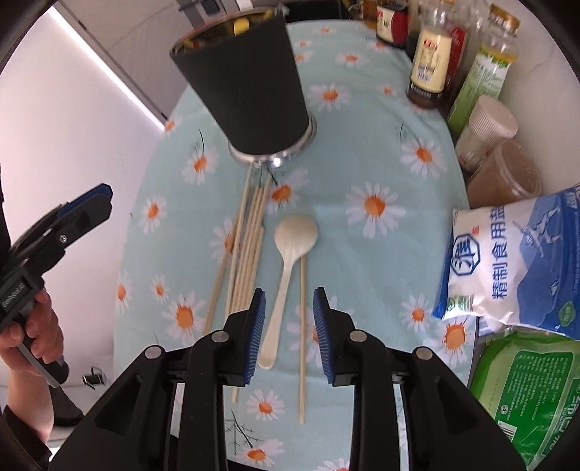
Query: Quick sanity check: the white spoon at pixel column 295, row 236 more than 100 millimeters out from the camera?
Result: yes
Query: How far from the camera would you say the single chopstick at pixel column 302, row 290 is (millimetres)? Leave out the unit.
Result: 207
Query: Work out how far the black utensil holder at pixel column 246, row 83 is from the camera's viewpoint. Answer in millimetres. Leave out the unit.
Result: 148
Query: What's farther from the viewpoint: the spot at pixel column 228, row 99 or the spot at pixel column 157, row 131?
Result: spot at pixel column 157, row 131
